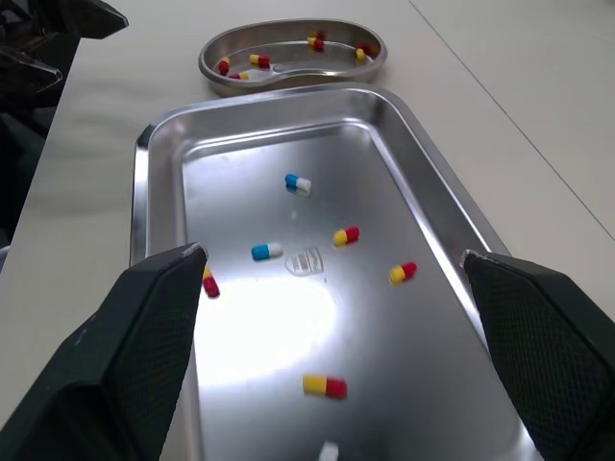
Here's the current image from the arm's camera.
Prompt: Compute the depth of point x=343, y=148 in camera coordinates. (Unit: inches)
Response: 12.1 inches

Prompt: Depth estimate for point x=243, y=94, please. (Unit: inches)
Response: 12.8 inches

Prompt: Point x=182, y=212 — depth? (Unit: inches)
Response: 10.4 inches

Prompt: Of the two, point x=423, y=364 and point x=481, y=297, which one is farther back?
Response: point x=423, y=364

